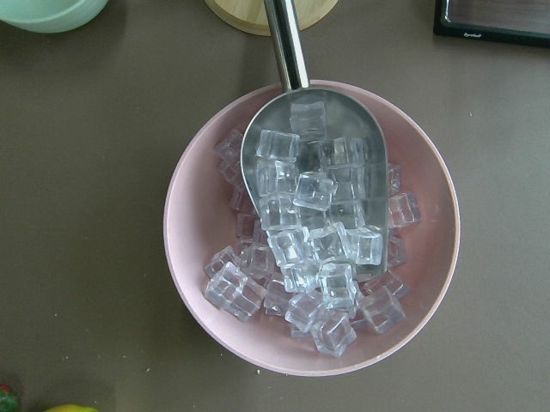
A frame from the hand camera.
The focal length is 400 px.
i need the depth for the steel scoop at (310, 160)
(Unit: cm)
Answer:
Looks like 28.4 cm.
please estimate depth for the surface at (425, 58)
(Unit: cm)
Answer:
Estimated at 37.5 cm.
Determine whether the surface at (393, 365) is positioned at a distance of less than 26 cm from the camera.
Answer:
No.
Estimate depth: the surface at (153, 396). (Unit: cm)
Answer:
35.0 cm or so.
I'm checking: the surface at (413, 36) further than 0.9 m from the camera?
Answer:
No.
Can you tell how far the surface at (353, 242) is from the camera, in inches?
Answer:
Approximately 10.6 in.
